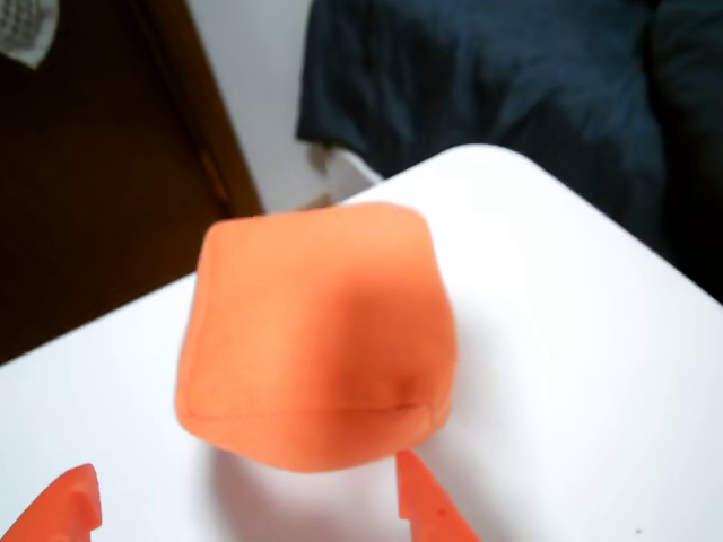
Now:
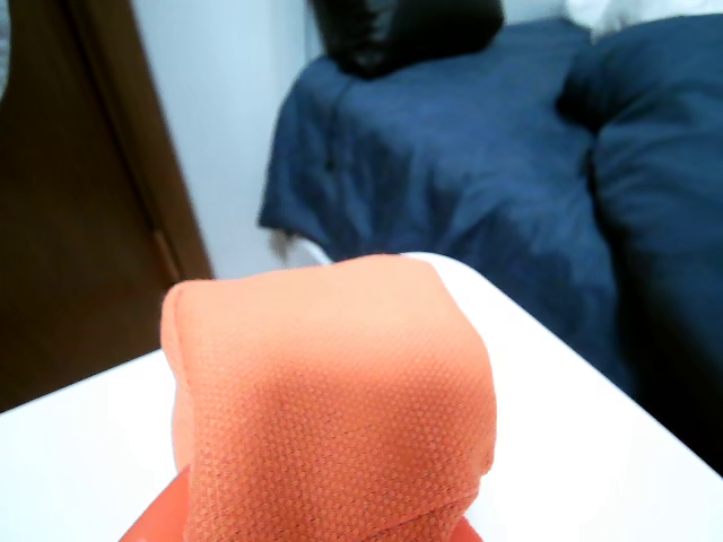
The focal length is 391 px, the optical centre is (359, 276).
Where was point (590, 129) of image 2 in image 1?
[648, 4]
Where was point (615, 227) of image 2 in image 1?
[669, 108]
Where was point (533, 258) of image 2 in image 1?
[583, 146]
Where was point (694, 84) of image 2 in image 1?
out of view
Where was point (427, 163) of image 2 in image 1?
[473, 52]
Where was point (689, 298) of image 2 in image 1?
out of view
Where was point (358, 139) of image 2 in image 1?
[397, 32]
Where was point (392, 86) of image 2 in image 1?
out of view
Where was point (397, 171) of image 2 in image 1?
[440, 64]
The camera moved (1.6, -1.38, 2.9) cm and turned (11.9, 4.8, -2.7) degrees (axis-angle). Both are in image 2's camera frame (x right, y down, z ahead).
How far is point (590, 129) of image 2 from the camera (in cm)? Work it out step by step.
In image 1: (648, 4)
Lens distortion: small
With the camera's turn undone = (648, 4) rotated by (-11.9, -4.8, 2.7) degrees = (583, 132)
Parallax in x = 583 - 590 = -7 px, too small to triangulate
Depth by eye ≈ 41.5 cm
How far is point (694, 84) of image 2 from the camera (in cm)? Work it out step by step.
In image 1: out of view, so can't triangulate
Depth by eye ≈ 29.7 cm
